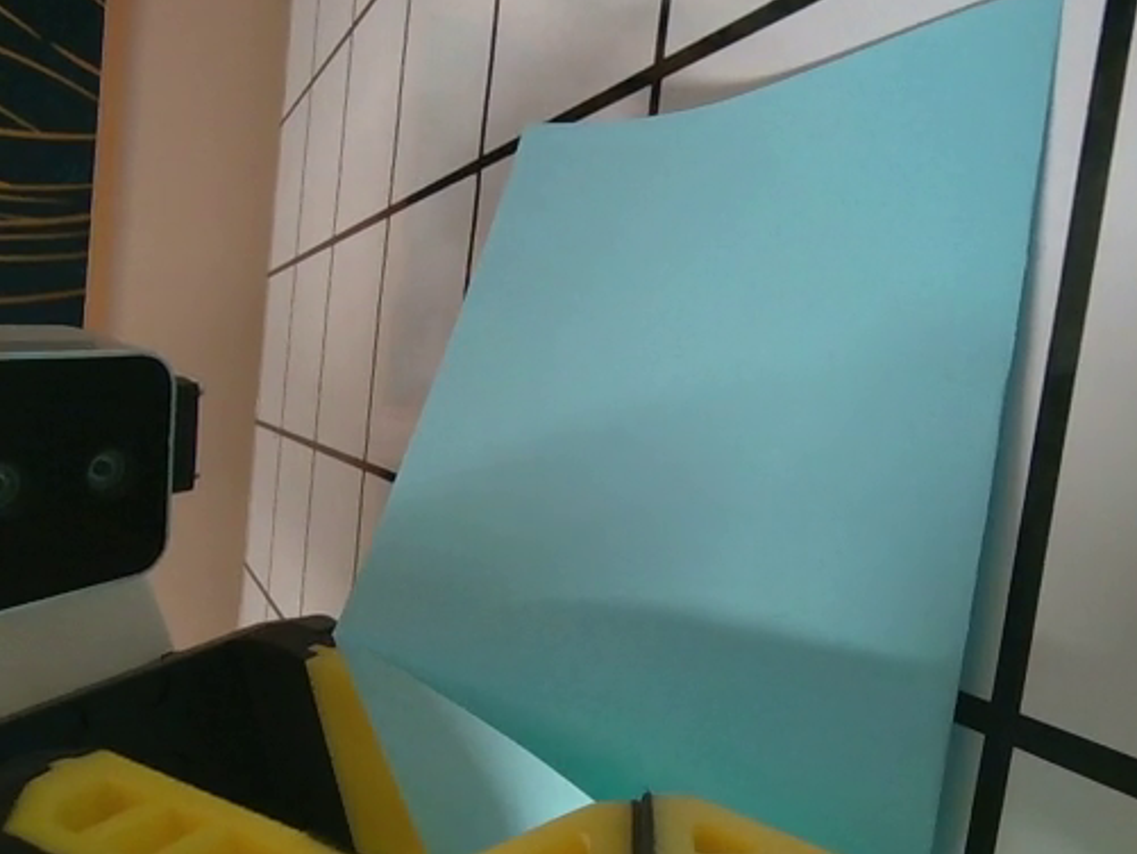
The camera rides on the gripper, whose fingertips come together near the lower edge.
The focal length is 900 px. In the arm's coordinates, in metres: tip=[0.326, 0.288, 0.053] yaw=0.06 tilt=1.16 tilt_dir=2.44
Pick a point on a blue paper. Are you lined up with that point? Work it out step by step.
Blue paper: pixel (765, 589)
Spot straight below the gripper: (911, 821)
Error right in the image: about -0.023 m
Error up in the image: about 0.032 m
Image right, in the arm's axes = (cos(yaw), sin(yaw)) = (cos(0.06), sin(0.06)) = (0.998, 0.060)
Image up, in the arm's axes = (-sin(yaw), cos(yaw)) = (-0.060, 0.998)
Move = error right * image right + error up * image up = -0.023 * (0.998, 0.060) + 0.032 * (-0.060, 0.998) = (-0.025, 0.031) m
Goal = tip + move = (0.326, 0.288) + (-0.025, 0.031) = (0.301, 0.319) m
Length of the move = sqrt((-0.025)^2 + 0.031^2) = 0.040 m
Lined up (within 0.02 m)? 0.040 >= 0.02, so no
